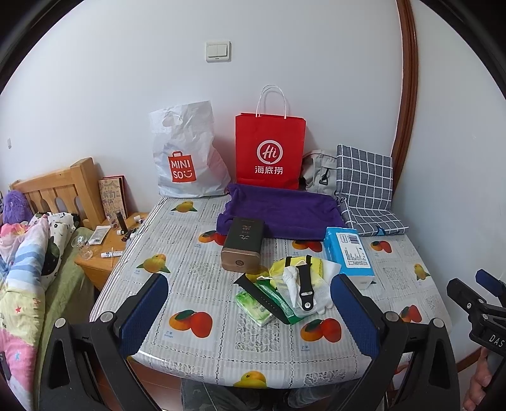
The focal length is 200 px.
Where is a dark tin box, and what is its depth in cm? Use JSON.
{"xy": [242, 248], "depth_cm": 39.3}
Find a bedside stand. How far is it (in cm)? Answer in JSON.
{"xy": [104, 250], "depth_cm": 64.9}
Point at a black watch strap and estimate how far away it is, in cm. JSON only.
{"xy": [304, 281], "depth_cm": 34.6}
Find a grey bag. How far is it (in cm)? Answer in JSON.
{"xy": [319, 171], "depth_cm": 66.0}
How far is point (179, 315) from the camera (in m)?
0.324
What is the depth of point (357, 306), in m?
0.075
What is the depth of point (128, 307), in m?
0.070
